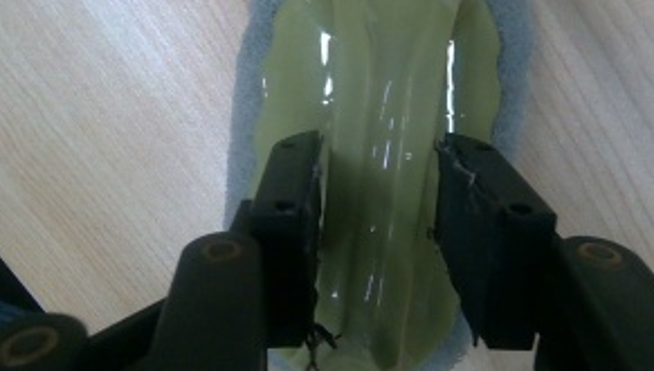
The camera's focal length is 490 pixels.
[request] what is distance of the spot at pixel (x=162, y=293) to the camera
Use cm. A rough figure will do. Number only.
[reply] 17
[request] Pick the nearer of the spot at pixel (x=641, y=214) and the spot at pixel (x=450, y=102).
[reply] spot at pixel (x=450, y=102)
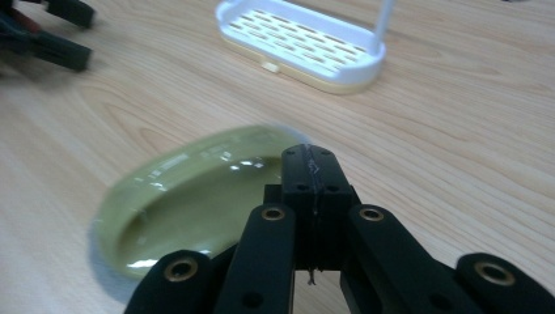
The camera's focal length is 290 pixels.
[request] what is distance of the spot at pixel (x=286, y=63) to the camera
Use cm. A rough figure will do. Number only.
[reply] 25
[request] Pick the nearer of the spot at pixel (x=496, y=136) and the spot at pixel (x=450, y=45).
[reply] spot at pixel (x=496, y=136)
